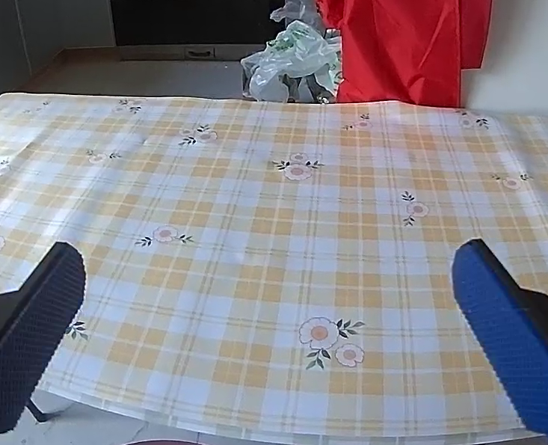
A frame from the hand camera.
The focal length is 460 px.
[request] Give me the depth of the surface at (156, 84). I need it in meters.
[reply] Approx. 2.01 m.
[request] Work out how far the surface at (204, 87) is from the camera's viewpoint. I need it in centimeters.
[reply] Approx. 197 cm.
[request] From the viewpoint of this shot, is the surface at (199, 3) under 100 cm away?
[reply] No.
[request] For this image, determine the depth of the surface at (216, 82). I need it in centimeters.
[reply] Approx. 200 cm.
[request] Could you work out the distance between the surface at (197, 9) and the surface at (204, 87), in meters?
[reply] Approx. 0.45 m.
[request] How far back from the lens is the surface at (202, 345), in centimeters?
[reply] Approx. 44 cm.
